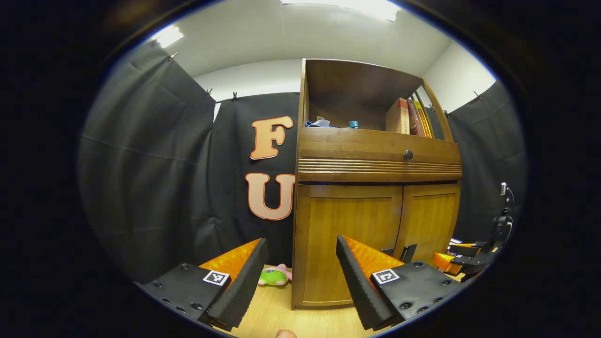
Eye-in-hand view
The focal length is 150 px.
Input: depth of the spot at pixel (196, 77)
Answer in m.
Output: 1.701m.
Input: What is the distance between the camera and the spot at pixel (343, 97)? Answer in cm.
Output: 75.0cm.
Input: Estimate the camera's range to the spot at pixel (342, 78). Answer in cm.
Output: 59.8cm.
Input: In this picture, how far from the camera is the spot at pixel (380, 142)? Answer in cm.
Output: 32.7cm.
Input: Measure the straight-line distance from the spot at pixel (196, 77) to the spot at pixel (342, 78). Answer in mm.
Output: 2763mm.
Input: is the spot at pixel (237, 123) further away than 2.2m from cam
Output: No.
